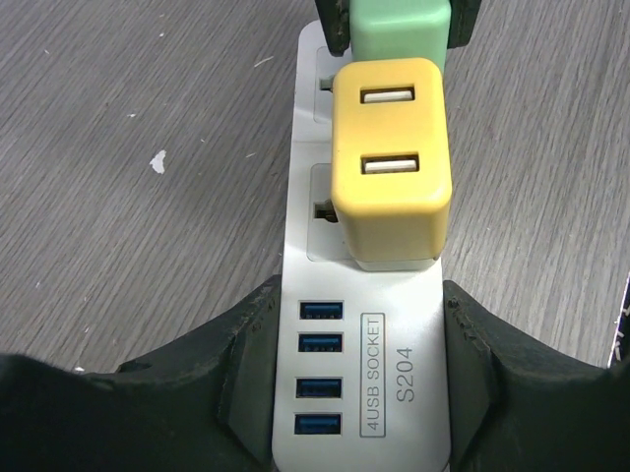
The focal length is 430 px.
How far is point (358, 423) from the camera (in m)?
0.115
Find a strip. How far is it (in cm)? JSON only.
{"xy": [364, 393], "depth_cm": 11.7}
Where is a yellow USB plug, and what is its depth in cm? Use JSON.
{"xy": [389, 167], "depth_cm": 9.1}
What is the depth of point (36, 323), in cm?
15.1
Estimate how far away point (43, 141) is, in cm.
17.6
